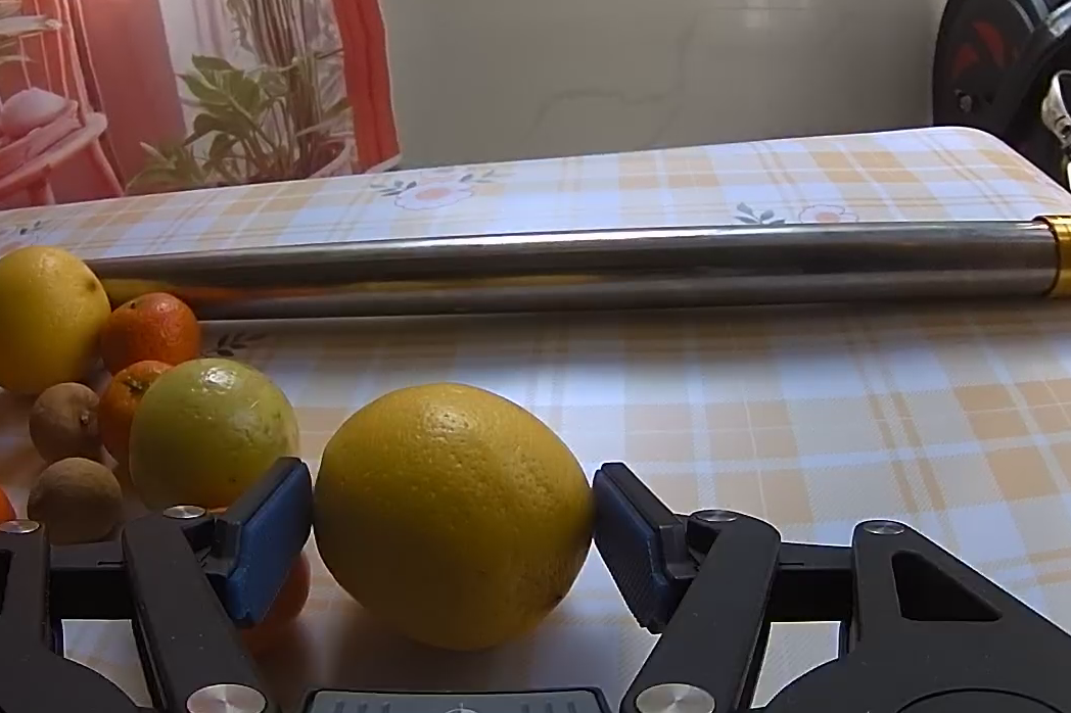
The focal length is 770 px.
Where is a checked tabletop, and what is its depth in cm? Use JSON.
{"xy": [896, 455], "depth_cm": 18.2}
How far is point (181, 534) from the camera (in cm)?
9.0
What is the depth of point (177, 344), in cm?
25.7
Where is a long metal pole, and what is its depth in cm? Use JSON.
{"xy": [590, 267], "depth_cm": 25.2}
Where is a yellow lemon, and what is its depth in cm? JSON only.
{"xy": [454, 513], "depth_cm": 11.8}
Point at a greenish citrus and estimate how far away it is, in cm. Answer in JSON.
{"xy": [211, 446], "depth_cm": 17.5}
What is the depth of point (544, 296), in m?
0.258
